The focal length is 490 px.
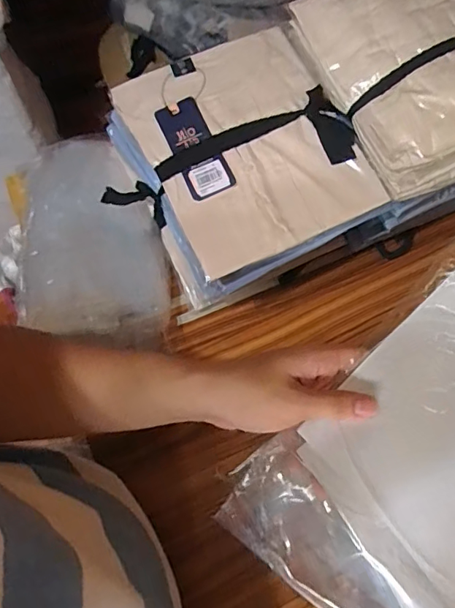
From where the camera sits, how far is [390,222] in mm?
548

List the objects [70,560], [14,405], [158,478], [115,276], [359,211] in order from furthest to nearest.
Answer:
[115,276], [158,478], [359,211], [14,405], [70,560]

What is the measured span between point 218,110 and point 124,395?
1.015 feet

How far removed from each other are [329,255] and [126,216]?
0.833 ft

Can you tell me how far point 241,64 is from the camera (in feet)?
1.780

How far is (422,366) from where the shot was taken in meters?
0.391

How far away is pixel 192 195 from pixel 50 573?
1.098 ft

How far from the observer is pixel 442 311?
1.330 feet

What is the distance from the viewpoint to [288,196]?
49.1cm

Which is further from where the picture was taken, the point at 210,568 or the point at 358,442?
the point at 210,568

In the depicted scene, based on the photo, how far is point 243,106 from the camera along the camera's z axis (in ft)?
1.716

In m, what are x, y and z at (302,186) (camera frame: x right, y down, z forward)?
(0.077, -0.121, 0.495)

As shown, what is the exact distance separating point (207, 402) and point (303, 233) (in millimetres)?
201

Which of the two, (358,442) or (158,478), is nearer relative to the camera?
(358,442)

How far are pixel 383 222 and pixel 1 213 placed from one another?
49.44 inches

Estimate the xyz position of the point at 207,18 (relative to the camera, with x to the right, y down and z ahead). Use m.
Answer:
(-0.053, -0.788, 1.339)

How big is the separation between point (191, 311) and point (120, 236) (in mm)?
125

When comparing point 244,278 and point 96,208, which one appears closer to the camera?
point 244,278

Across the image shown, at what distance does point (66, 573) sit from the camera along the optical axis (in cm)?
31.6

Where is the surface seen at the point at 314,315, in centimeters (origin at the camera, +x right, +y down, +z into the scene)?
(10.7, 1.3, 59.7)

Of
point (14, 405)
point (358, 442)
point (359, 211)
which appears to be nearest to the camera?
point (358, 442)

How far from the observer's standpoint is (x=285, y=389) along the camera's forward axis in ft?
1.188

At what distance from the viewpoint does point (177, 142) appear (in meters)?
0.513
